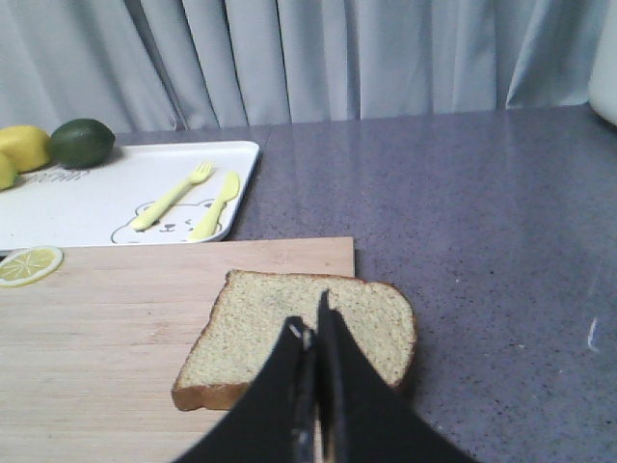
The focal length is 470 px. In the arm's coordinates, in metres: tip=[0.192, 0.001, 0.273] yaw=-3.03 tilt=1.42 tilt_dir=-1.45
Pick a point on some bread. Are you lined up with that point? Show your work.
Bread: pixel (254, 304)
Where the gripper would land if lowered straight down: below the image
Error right in the image ≈ -0.055 m
Error up in the image ≈ 0.181 m
Image right, in the arm's axes = (cos(yaw), sin(yaw)) = (cos(-3.03), sin(-3.03)) = (-0.994, -0.111)
Image up, in the arm's axes = (-sin(yaw), cos(yaw)) = (0.111, -0.994)
Move = error right * image right + error up * image up = -0.055 * (-0.994, -0.111) + 0.181 * (0.111, -0.994) = (0.075, -0.174) m
Goal = tip + move = (0.192, 0.001) + (0.075, -0.174) = (0.267, -0.173) m
Length of the move = sqrt(0.075^2 + (-0.174)^2) = 0.189 m
Lined up (within 0.02 m)? 0.189 >= 0.02, so no
